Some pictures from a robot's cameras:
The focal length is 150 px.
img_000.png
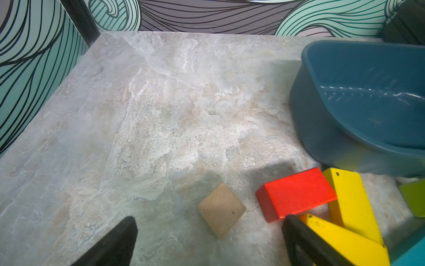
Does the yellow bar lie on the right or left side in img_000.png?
Right.
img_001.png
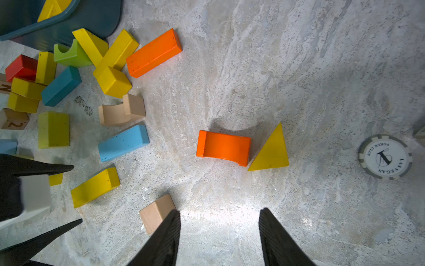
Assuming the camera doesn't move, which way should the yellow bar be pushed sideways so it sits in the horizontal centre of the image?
Right.
